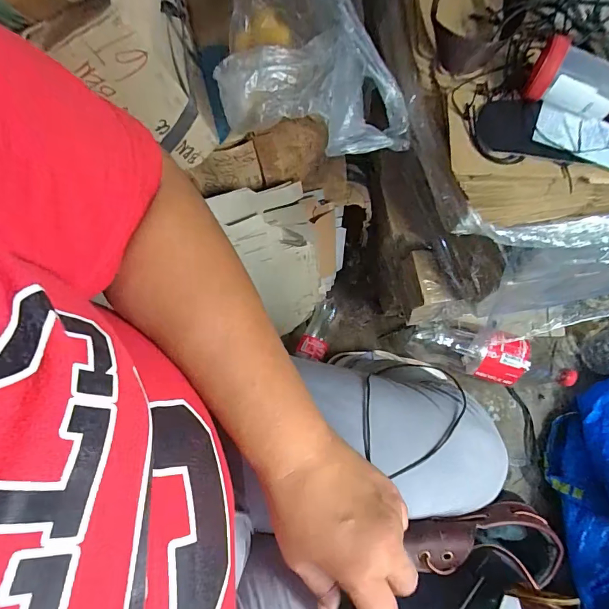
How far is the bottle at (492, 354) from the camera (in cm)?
74.1
